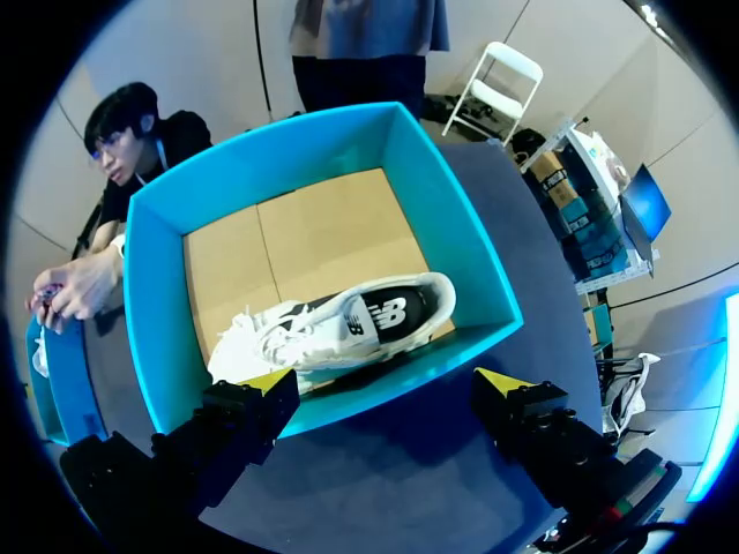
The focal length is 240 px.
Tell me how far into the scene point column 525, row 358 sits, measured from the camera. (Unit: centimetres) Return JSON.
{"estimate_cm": 34.7}
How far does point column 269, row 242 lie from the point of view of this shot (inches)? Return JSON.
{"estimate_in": 12.4}
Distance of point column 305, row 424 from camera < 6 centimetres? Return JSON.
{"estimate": false}
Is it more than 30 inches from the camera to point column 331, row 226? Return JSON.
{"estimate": false}
